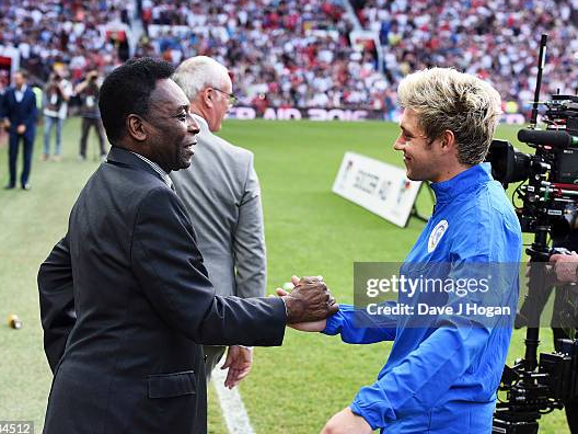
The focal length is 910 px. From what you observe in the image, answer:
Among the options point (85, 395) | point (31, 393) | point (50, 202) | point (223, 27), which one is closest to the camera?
point (85, 395)

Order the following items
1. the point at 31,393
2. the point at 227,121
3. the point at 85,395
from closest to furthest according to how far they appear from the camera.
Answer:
the point at 85,395
the point at 31,393
the point at 227,121

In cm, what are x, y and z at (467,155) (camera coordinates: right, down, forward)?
(60, -21, 304)

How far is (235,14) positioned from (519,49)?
15261mm

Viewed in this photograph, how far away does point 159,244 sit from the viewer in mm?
2851

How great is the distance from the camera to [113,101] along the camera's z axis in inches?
121

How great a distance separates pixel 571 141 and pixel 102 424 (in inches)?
123

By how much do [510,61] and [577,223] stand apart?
4396 cm

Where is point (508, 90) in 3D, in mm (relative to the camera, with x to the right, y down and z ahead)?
(10974, -6322, 45404)

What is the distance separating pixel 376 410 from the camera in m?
2.62

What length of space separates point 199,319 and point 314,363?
4.83 meters

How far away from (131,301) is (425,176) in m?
1.08

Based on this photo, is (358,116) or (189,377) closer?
(189,377)

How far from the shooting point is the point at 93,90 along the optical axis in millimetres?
22893

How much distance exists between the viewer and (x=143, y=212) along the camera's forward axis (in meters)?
2.86

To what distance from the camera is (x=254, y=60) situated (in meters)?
43.4

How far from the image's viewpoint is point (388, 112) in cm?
4118

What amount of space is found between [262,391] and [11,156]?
40.4 feet

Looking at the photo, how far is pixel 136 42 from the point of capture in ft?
142

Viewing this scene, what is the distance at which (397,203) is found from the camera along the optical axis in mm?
15141

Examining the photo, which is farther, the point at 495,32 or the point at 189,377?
the point at 495,32

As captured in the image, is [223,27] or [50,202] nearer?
[50,202]

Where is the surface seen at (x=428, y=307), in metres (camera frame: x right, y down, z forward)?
(0.46, 0.30, 3.00)
